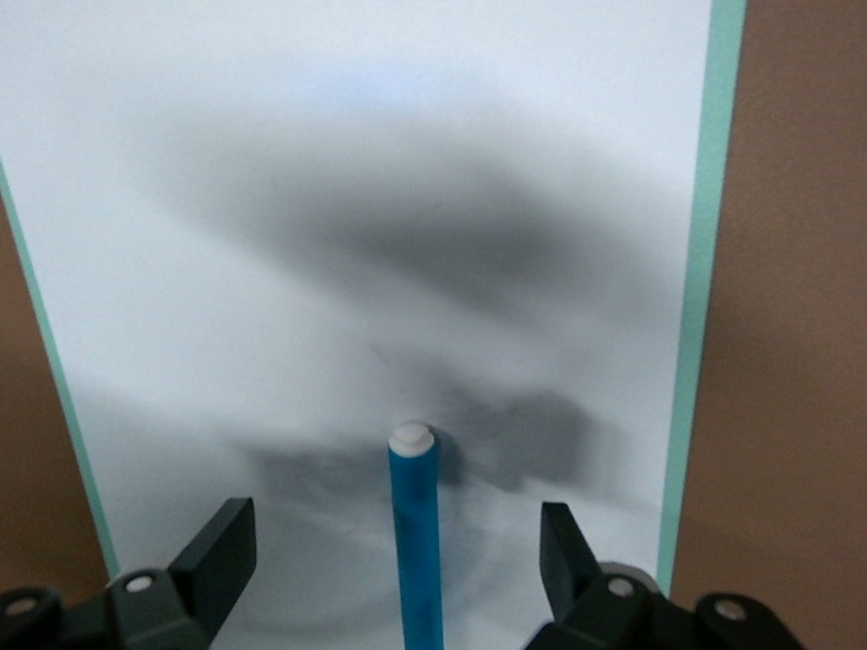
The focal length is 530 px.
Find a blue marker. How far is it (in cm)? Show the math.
Pixel: (413, 443)
Edges: (395, 537), (437, 535)
Size in the image = sqrt((437 - 395)**2 + (537 - 535)**2) = 42 px
Real size ~ 1.5 cm
Distance from the camera = focal length * real size / size in the image = 530 * 1.5 / 42 = 18.9 cm
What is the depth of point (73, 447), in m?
0.195
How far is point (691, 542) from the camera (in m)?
0.188
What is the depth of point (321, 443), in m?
0.185
